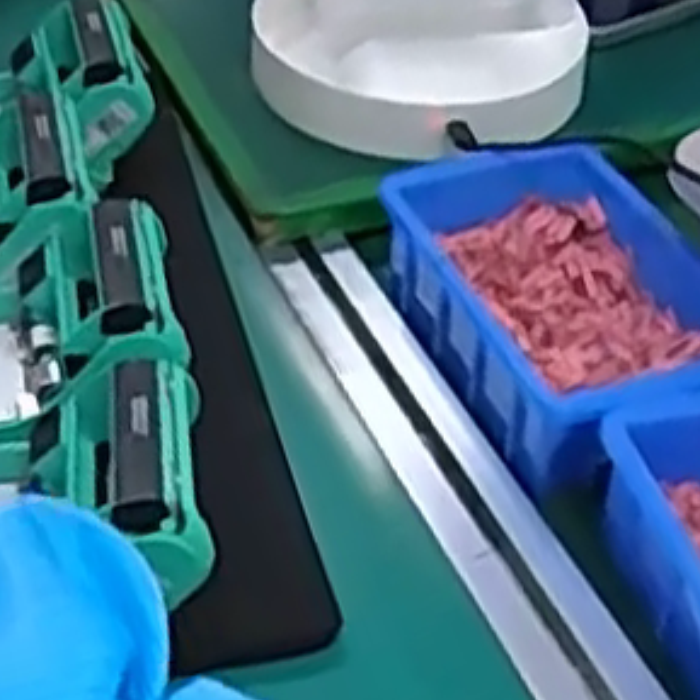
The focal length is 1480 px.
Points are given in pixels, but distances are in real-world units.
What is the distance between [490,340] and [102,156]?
0.597 ft

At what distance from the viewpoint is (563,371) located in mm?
533

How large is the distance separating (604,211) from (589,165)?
26mm

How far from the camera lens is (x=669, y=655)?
18.84 inches

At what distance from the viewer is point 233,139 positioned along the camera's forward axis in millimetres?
711

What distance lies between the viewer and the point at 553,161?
0.601m

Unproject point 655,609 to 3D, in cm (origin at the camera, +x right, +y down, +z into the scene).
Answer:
(9.5, 8.0, 48.3)

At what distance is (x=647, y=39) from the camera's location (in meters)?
0.742

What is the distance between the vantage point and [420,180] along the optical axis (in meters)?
0.606

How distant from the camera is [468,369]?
21.91 inches

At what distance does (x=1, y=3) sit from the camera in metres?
0.752

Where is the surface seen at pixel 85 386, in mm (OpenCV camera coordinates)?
(-84, 11, 472)

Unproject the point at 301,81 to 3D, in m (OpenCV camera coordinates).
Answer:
(-0.022, -0.122, 0.664)

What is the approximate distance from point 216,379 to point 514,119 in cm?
20.0

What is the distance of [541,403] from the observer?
0.520 metres

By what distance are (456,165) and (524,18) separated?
0.113 metres
